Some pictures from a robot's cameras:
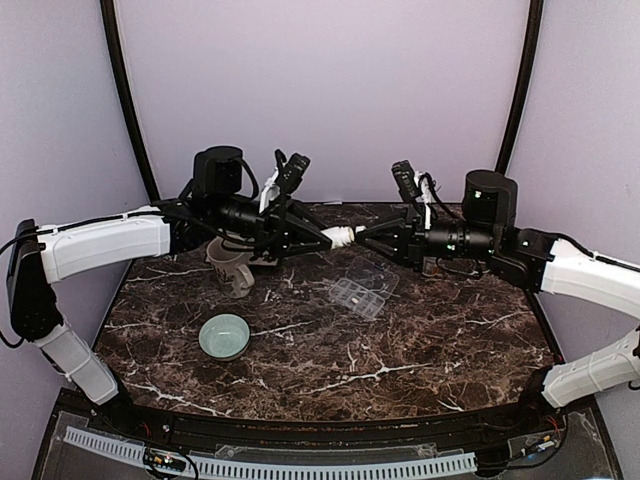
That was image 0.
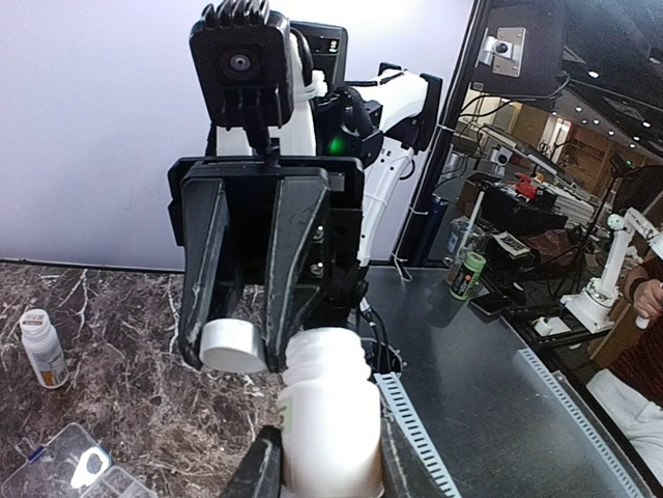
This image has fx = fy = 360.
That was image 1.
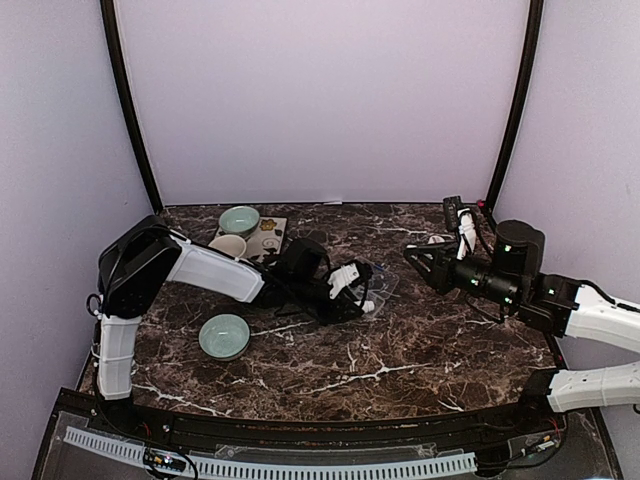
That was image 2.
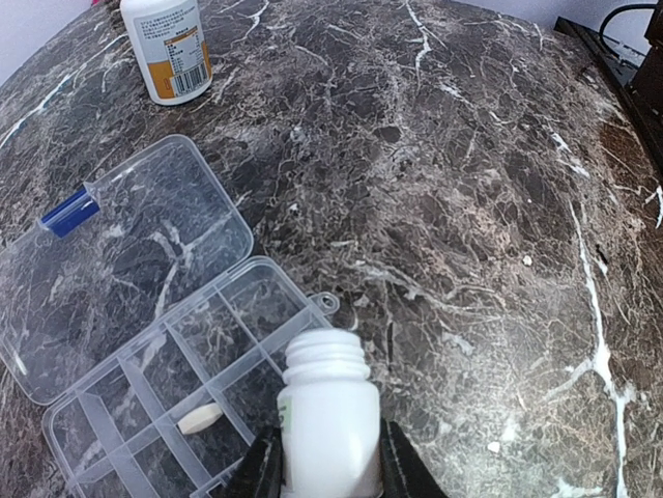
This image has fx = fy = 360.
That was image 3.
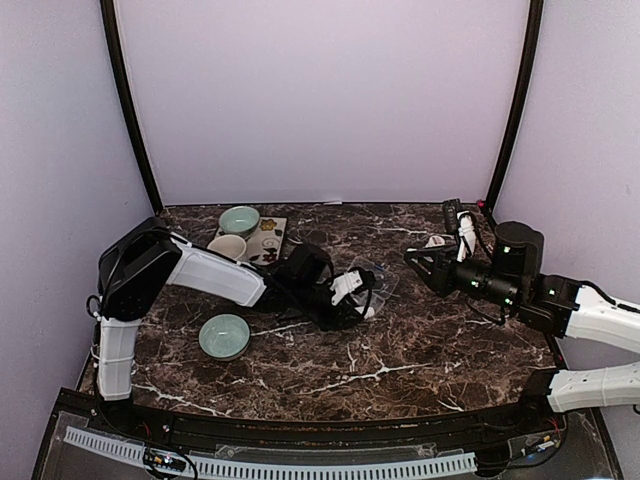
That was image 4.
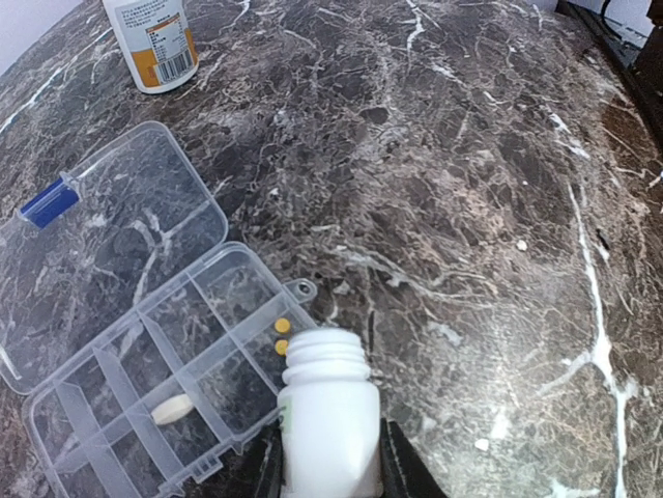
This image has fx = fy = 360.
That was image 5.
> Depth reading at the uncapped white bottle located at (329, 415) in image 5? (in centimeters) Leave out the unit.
8.0
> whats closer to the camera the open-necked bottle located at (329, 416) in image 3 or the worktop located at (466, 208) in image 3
open-necked bottle
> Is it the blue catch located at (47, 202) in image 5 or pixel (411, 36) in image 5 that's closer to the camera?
blue catch located at (47, 202) in image 5
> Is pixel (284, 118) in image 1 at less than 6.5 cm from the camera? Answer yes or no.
no
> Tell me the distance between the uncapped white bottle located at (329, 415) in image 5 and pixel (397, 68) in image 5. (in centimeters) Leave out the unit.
22.4
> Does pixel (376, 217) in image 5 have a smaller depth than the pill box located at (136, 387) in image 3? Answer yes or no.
no
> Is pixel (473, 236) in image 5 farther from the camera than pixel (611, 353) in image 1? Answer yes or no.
no
